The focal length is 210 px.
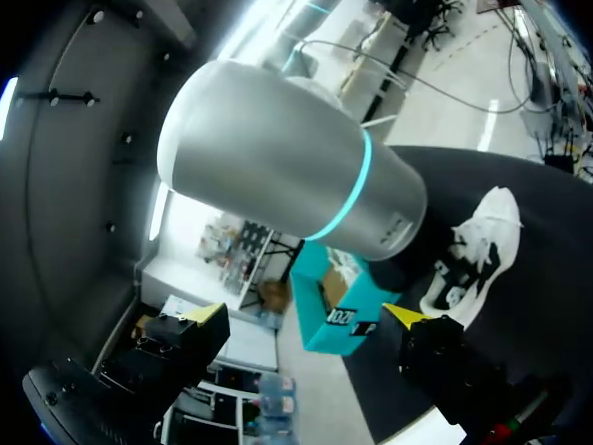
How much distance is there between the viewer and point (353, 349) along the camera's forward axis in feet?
1.706

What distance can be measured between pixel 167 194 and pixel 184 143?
3.725 meters

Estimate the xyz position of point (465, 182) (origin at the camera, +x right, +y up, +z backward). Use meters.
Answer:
(0.409, 0.101, -0.387)

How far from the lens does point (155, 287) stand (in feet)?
9.398

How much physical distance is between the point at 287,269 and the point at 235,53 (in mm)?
3767

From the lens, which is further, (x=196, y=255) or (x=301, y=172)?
(x=196, y=255)

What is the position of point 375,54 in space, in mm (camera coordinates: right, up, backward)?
(1296, 2874, -2556)

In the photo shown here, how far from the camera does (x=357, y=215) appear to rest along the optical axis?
0.123 meters

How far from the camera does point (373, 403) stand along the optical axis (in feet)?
1.160

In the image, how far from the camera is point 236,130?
0.292 ft

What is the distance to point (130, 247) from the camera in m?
2.820

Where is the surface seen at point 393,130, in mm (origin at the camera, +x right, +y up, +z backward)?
(1190, 1153, -2249)

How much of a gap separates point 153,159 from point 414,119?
3.496 metres

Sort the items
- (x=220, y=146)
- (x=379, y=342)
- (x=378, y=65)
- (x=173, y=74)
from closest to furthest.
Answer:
(x=220, y=146) < (x=379, y=342) < (x=173, y=74) < (x=378, y=65)

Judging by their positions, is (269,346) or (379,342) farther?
(269,346)

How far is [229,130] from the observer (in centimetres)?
8.8

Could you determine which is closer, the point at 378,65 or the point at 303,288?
the point at 303,288

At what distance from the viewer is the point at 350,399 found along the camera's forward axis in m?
1.200

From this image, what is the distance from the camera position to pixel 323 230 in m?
0.131

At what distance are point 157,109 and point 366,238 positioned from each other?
3.402 m

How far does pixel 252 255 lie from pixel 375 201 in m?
3.260

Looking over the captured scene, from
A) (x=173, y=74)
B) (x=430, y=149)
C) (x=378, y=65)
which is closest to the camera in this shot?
(x=430, y=149)

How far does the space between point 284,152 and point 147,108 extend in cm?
340.2
